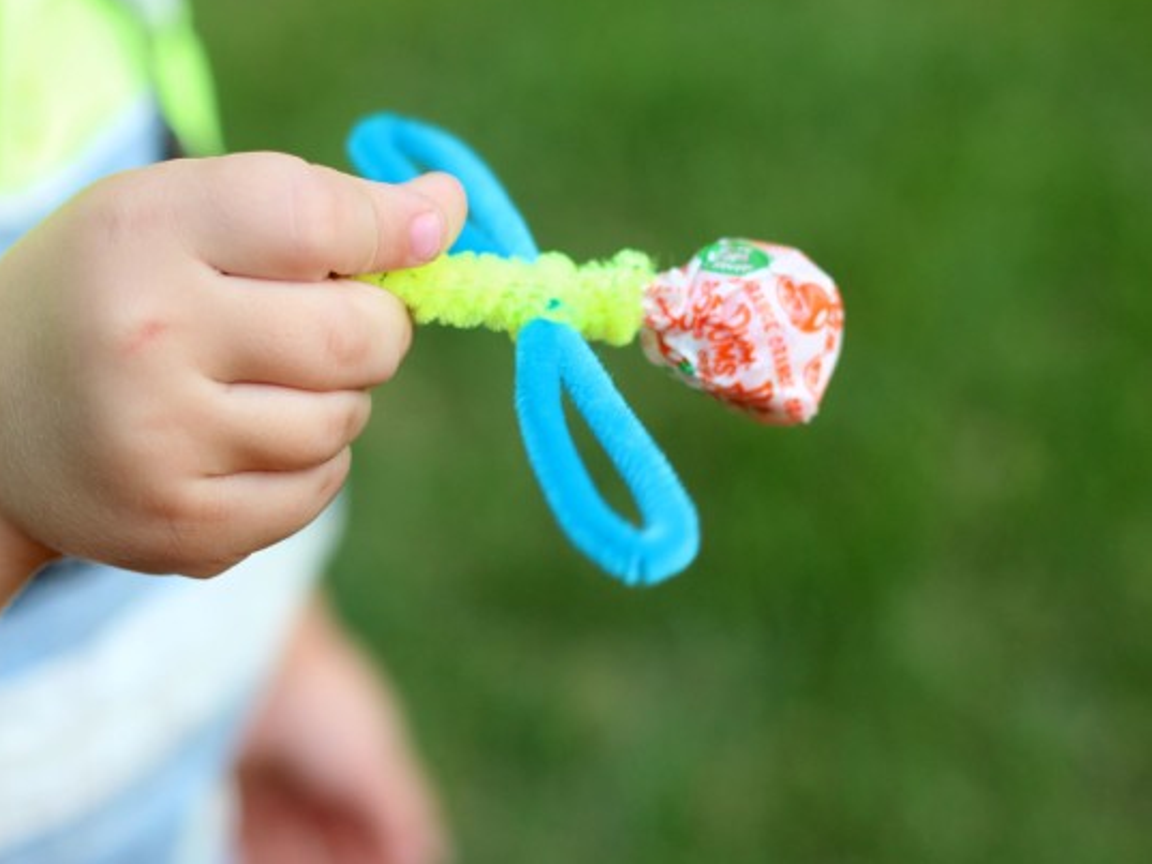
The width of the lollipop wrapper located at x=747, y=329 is 0.021 meters.
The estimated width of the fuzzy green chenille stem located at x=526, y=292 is 0.010 meters.
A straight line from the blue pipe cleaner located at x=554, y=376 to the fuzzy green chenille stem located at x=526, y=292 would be 0.013 meters long.
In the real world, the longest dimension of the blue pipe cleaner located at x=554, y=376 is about 0.065 meters.
